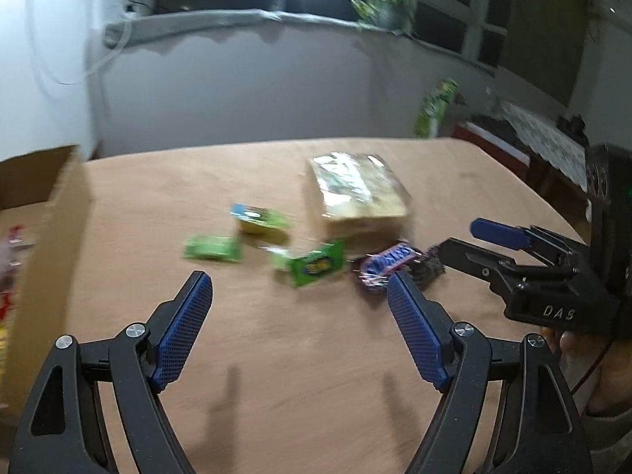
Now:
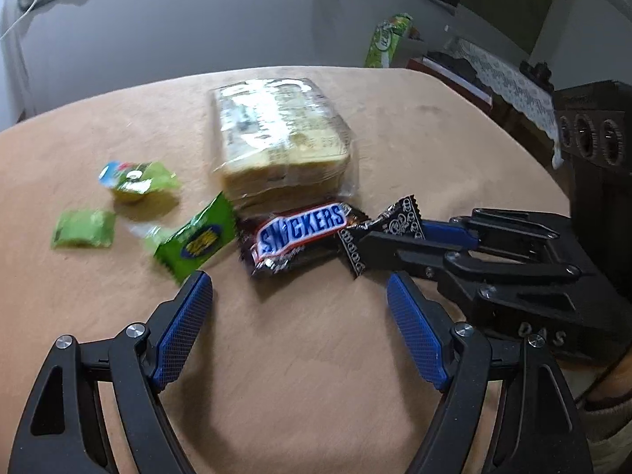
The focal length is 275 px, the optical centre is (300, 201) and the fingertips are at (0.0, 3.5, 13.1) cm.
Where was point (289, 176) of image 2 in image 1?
[370, 225]
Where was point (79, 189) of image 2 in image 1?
[202, 219]
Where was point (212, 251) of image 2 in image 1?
[327, 272]
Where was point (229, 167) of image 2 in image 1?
[330, 217]
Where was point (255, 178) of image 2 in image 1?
[348, 225]
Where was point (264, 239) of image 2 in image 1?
[367, 267]
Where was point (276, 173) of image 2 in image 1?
[362, 222]
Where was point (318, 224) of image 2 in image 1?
[399, 256]
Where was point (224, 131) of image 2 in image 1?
[322, 191]
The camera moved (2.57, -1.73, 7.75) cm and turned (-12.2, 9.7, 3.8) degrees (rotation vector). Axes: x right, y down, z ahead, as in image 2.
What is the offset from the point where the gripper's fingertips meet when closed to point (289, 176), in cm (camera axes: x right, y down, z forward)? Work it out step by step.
Match in image 1: (370, 225)
Lens distortion: small
With the camera's turn undone = (370, 225) rotated by (12.2, -9.7, -3.8) degrees = (322, 163)
Disparity in x = 322 - 289 = 33 px
Pixels from centre = 322 - 300 = 22 px
Depth = (focal length * move right - pixels from centre * move ahead) / disparity = (275 * 2.57 - 22 * 7.75) / 33 = (706.75 - 170.5) / 33 = 536.25 / 33 = 16.2 cm
Right of the camera = (x - centre x) * depth / focal length = (289 - 300) * 16.2 / 275 = -0.6 cm
Down from the camera = (y - centre y) * depth / focal length = (176 - 201) * 16.2 / 275 = -1.5 cm
Offset = (right, down, depth) - fingertips = (-0.6, -1.5, 16.2) - (0.0, 3.5, 13.1) = (-0.6, -5.0, 3.1) cm
If I closed now, would that point be between the fingertips? no
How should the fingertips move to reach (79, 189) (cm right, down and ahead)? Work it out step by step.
Match in image 1: (202, 219)
Lens distortion: too large to triangulate
Estimated depth ~ 14.5 cm
Right of the camera ~ -15.4 cm
Down from the camera ~ -0.8 cm
Offset = (right, down, depth) - fingertips = (-15.4, -0.8, 14.5) - (0.0, 3.5, 13.1) = (-15.4, -4.3, 1.4) cm
If I closed now, would that point be between the fingertips? no
